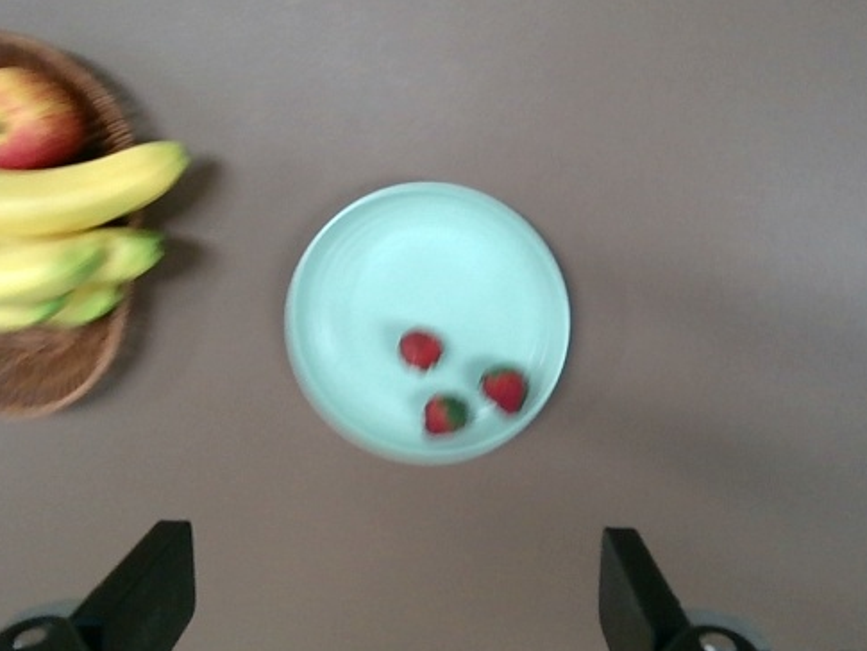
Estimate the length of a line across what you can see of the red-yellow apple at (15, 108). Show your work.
True span ≈ 6.6 cm
Edges: (15, 67), (15, 169)
Apparent span = 169 - 67 = 102 px
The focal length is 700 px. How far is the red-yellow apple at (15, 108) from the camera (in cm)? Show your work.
Distance = focal length × true span / apparent span = 700 × 6.6 / 102 = 45.3 cm
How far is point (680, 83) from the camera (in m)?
0.464
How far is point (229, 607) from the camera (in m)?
0.582
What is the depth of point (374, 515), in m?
0.551
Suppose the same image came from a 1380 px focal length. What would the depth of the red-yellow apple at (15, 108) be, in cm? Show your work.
Distance = focal length × true span / apparent span = 1380 × 6.6 / 102 = 89.3 cm
